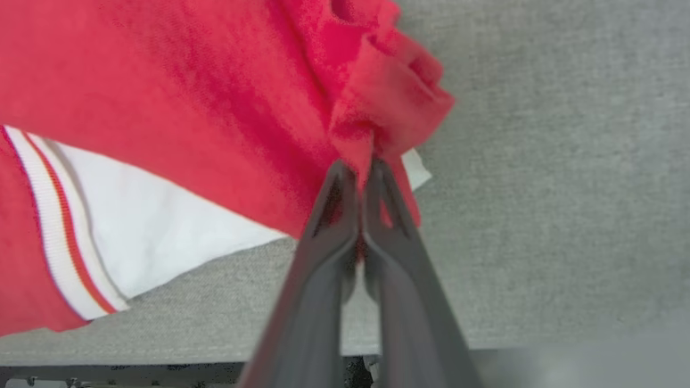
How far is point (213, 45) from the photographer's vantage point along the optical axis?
0.407 feet

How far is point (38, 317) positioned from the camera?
0.167 metres

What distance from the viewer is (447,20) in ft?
0.404

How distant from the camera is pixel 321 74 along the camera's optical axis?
123 millimetres

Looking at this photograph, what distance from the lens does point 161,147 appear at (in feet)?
0.438

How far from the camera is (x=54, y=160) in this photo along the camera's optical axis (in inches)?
5.68

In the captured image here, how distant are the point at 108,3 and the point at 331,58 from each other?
7.0 cm

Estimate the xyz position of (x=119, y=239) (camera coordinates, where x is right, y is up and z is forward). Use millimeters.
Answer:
(-76, -15, 149)

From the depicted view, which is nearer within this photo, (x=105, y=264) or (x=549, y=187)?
(x=549, y=187)

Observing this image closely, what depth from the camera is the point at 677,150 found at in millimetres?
125

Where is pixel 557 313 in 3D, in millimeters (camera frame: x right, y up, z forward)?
(69, -39, 146)

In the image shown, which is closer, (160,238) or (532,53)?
(532,53)

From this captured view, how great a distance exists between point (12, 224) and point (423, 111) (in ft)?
0.474

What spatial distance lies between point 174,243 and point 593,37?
144 millimetres

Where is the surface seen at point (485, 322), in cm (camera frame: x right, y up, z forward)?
(4.7, -4.2, 15.0)

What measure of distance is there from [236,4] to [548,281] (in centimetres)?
12.8

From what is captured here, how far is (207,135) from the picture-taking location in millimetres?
129

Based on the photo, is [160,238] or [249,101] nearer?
[249,101]

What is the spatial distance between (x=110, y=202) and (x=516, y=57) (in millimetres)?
137

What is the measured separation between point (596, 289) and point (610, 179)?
0.037 metres

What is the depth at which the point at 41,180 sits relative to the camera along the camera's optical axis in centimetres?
14.7
